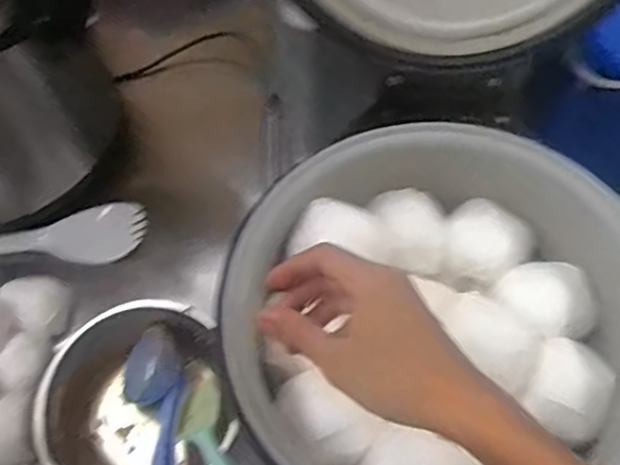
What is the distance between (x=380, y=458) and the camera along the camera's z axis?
20.55 inches

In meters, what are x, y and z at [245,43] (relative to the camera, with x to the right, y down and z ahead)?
(-0.107, -0.314, 1.043)

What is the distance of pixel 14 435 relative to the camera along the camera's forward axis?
758mm

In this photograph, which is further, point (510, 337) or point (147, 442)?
point (147, 442)

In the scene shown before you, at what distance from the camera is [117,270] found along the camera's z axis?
894 millimetres

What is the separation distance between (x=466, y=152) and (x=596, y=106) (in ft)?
0.923

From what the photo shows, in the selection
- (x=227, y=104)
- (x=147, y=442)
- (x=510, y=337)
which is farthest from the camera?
(x=227, y=104)

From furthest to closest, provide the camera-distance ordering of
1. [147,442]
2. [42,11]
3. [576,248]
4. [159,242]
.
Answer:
[159,242]
[147,442]
[42,11]
[576,248]

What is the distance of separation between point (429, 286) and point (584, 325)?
0.154 meters

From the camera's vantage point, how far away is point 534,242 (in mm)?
609

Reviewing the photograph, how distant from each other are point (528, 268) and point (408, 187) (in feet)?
0.453

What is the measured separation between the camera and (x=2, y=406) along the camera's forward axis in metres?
0.761

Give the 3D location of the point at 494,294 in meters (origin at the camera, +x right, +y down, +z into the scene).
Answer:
(0.178, 0.060, 0.603)

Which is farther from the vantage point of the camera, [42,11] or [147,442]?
[147,442]

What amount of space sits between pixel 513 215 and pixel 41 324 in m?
0.608

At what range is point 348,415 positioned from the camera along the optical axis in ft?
1.724

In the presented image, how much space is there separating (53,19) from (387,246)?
43.5 cm

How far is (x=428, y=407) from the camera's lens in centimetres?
34.2

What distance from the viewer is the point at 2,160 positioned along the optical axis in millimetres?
787

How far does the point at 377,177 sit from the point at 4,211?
0.541 metres

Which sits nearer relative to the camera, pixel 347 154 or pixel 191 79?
pixel 347 154

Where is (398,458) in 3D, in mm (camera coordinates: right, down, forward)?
(74, 189, 523)

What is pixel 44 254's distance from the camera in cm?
89.1
